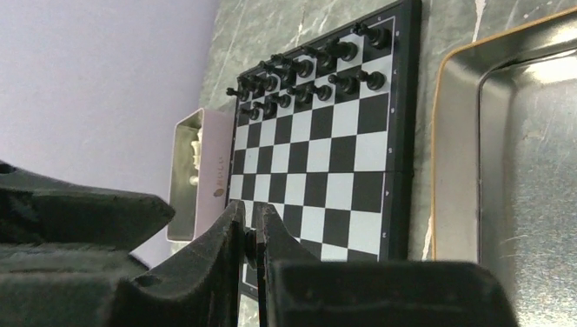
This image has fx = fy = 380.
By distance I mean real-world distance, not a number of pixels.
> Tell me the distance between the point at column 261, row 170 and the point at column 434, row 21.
about 23.7 centimeters
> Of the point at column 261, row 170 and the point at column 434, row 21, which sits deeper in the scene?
the point at column 261, row 170
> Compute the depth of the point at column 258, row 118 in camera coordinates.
about 46.7 centimeters
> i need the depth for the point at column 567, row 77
about 22.1 centimeters
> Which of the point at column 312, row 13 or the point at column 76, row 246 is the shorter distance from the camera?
the point at column 76, row 246
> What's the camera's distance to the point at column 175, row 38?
about 66.3 centimeters
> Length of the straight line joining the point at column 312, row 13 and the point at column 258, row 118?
about 13.7 centimeters
